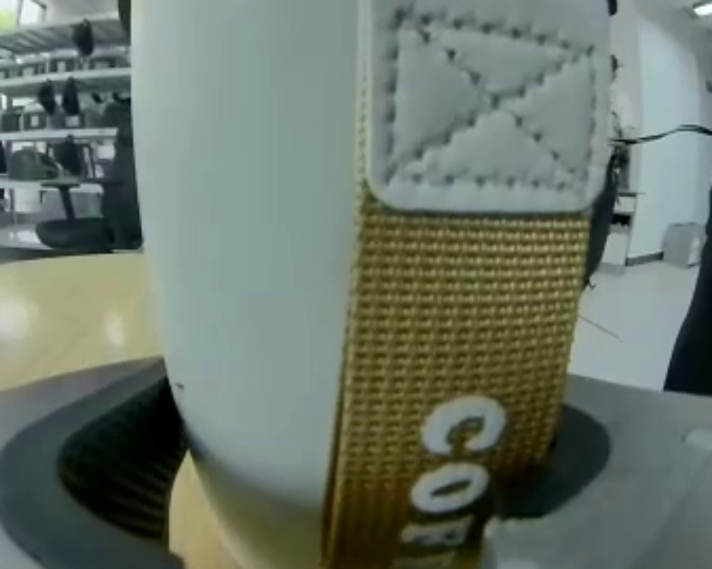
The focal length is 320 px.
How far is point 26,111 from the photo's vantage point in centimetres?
145.0

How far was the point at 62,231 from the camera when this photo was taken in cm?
125.4

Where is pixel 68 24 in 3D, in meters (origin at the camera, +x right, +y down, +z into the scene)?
(-2.056, -1.715, 1.229)

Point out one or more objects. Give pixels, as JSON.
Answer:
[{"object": "woven tan strap", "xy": [457, 369]}]

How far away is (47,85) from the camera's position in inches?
53.10

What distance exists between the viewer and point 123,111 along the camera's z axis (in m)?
1.801

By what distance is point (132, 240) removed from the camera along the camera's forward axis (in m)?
1.545

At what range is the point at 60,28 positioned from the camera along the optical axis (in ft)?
4.085

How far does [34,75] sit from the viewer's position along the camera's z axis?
135.8cm

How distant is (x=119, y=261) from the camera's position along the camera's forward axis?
1.068 ft
